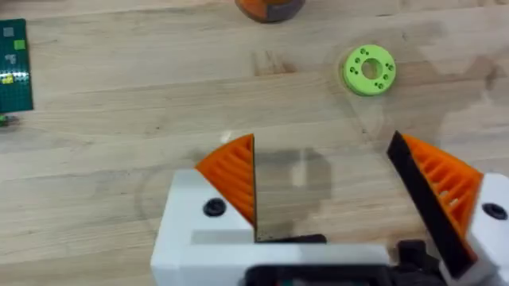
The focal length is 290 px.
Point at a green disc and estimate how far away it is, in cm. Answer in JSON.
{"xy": [370, 55], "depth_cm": 50.8}
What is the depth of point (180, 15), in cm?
51.5
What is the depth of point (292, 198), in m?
0.502
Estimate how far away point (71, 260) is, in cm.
47.6
